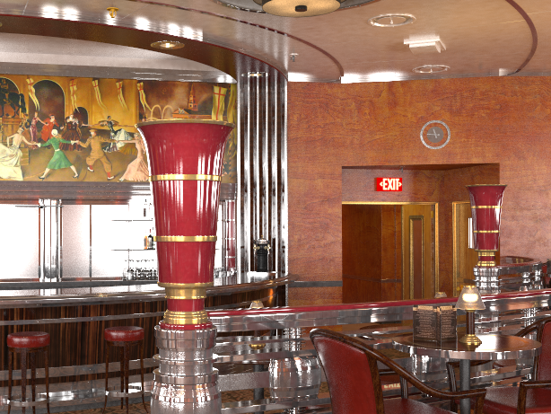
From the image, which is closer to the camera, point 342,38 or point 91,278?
point 342,38

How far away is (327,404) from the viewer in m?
3.95

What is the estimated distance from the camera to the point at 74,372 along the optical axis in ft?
23.4

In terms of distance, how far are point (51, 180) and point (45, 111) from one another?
34.3 inches

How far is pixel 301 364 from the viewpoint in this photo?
3579mm

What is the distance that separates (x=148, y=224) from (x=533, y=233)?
494 centimetres

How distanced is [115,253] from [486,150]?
4959mm

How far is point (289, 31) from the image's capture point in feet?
26.6

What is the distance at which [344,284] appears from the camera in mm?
15118

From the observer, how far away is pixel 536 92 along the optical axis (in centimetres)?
1047

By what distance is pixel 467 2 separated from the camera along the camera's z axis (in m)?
7.18

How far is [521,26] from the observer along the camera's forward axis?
26.5 feet

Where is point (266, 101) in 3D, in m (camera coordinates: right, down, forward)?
(-0.12, -1.38, 10.47)

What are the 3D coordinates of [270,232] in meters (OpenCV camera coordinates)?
(-0.07, 0.33, 10.44)

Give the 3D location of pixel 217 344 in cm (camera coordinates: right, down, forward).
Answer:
(-25, 59, 339)

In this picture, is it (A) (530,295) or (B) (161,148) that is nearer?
(B) (161,148)

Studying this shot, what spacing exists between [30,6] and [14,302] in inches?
103

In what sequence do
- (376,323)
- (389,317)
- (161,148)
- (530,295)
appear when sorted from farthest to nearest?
(376,323), (530,295), (389,317), (161,148)

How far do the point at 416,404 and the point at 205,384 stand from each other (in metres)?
1.09

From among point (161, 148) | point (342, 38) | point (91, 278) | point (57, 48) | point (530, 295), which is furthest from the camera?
point (91, 278)

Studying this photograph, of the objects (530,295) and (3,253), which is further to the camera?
(3,253)

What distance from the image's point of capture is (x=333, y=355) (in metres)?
3.24

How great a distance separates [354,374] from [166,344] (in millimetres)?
771
